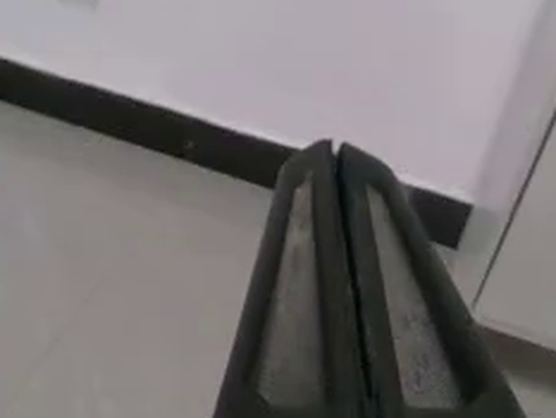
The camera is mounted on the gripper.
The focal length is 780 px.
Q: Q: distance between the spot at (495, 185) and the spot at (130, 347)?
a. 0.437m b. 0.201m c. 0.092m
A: a.
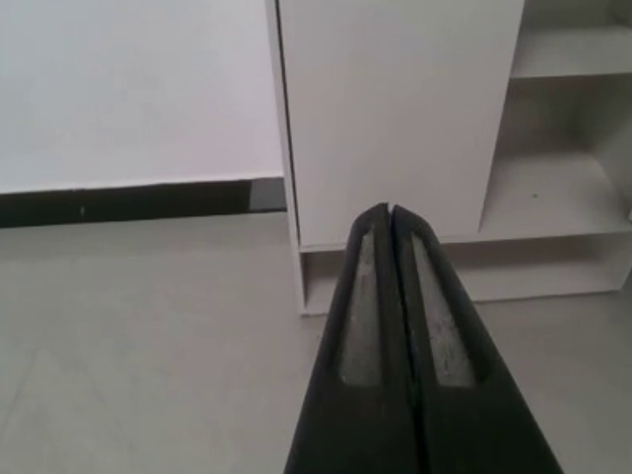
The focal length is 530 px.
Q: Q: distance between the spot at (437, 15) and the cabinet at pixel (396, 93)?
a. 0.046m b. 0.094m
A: b.
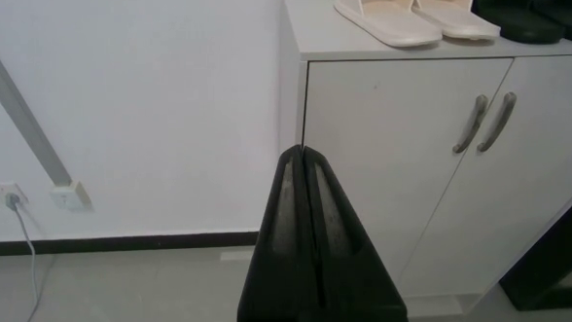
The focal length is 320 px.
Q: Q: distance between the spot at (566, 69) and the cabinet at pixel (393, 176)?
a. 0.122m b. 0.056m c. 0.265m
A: c.
